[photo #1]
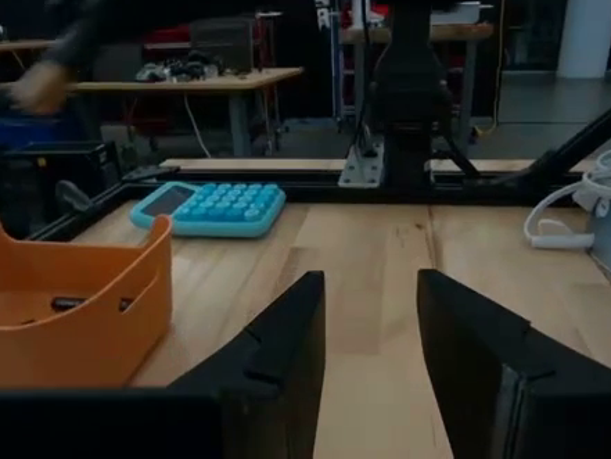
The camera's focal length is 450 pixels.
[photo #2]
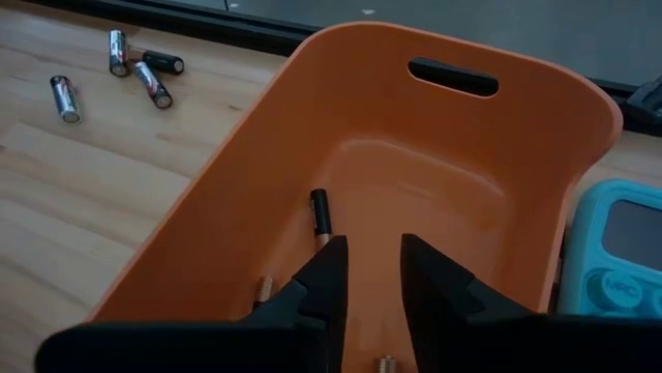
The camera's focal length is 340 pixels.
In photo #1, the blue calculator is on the left.
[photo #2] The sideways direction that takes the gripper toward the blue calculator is right.
